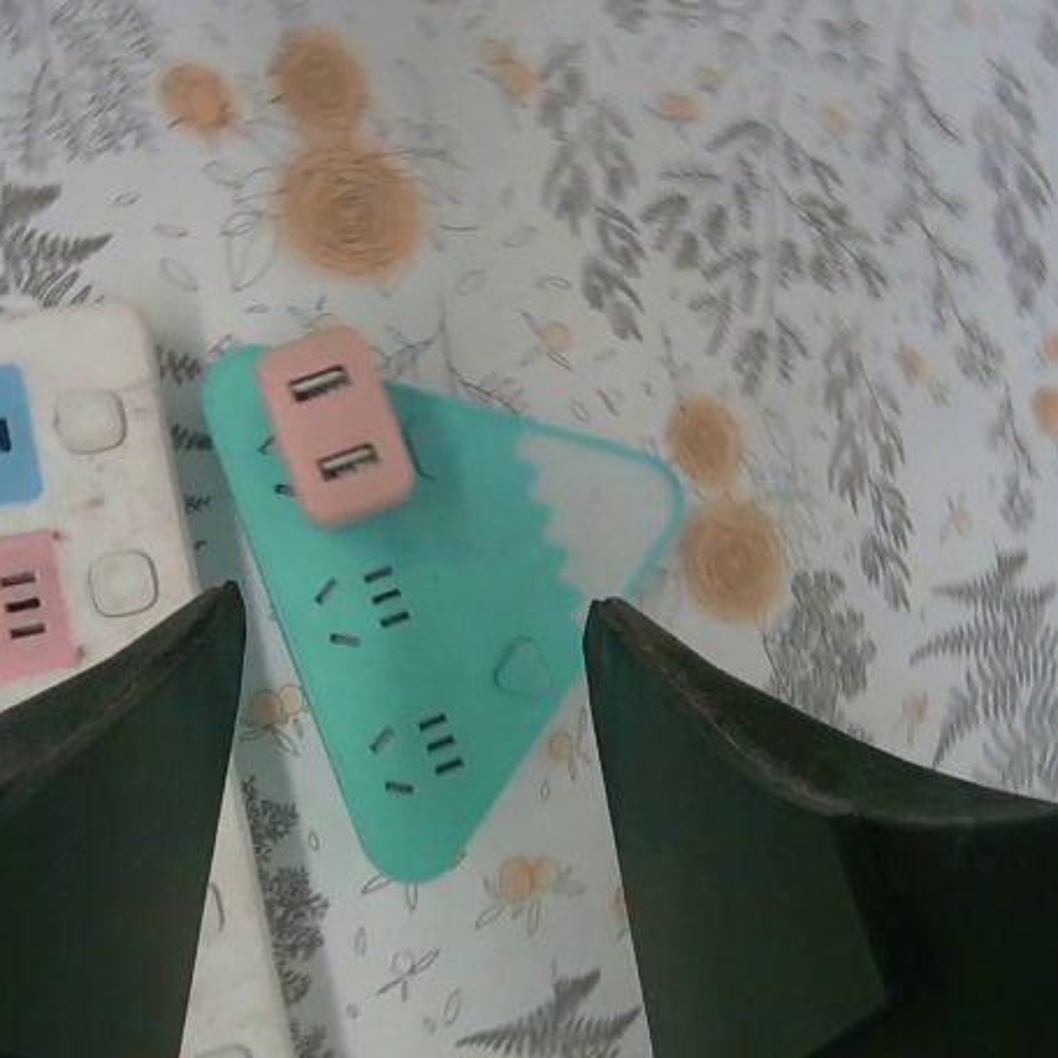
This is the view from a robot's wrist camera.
If an object sitting exactly at the photo's centre swapped places with the pink plug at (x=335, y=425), which way would the pink plug move, right or left?

right

Is there more horizontal room between the pink plug and the right edge of the photo than between it and the left edge?

yes

